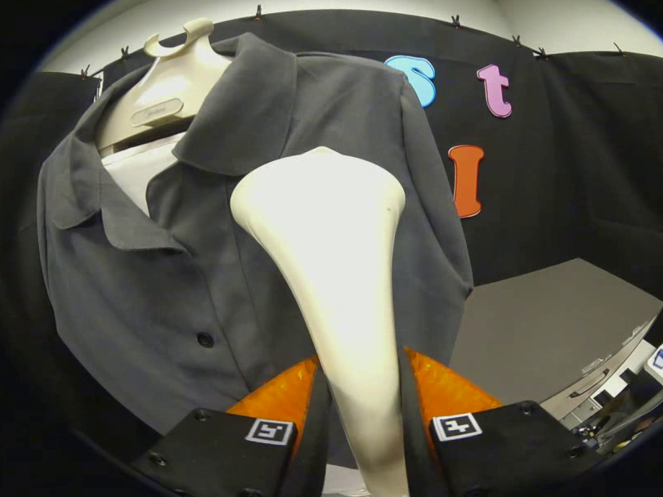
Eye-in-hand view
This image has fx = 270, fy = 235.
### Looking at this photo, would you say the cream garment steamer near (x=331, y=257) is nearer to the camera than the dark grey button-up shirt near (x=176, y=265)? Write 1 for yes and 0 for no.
1

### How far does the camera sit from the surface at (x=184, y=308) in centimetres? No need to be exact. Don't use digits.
Nineteen centimetres.

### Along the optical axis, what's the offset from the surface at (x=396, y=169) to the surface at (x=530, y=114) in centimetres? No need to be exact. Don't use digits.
Sixty-eight centimetres.

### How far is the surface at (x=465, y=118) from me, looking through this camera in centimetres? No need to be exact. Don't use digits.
Eighty-six centimetres.

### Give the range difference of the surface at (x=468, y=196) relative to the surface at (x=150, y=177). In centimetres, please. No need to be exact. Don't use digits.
Eighty-one centimetres.

